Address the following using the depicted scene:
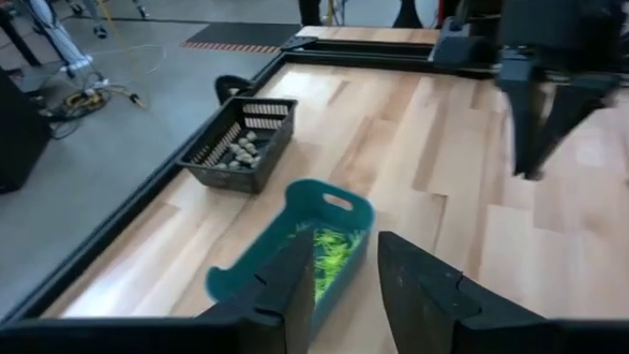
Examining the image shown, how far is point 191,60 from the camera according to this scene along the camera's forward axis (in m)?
2.898

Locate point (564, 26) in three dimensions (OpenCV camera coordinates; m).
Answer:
(0.153, -0.092, 0.212)

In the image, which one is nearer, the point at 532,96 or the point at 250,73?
the point at 532,96

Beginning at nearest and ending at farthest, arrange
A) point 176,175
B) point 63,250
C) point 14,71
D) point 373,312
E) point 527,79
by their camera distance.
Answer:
point 527,79
point 373,312
point 176,175
point 63,250
point 14,71

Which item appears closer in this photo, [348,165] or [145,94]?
[348,165]

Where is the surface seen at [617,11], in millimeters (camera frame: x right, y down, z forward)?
(189, -103, 216)

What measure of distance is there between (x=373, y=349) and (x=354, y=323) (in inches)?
1.08

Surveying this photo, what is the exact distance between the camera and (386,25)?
2779mm

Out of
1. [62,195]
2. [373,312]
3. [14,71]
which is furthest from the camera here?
[14,71]

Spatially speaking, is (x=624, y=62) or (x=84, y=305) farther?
(x=624, y=62)

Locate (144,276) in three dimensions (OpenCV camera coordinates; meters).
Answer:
(-0.187, 0.109, 0.377)

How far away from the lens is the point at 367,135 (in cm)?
49.9

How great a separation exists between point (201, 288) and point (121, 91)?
275.9 centimetres

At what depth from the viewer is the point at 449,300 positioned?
63 mm

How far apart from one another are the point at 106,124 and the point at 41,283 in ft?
7.530

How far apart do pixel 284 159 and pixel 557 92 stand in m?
0.326

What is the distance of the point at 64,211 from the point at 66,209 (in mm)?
15

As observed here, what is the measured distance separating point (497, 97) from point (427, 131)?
135 mm

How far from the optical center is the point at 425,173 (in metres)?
0.428

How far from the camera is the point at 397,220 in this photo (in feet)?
1.254

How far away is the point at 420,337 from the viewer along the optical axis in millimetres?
73

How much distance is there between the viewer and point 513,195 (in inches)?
15.08

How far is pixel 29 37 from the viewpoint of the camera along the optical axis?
3393mm
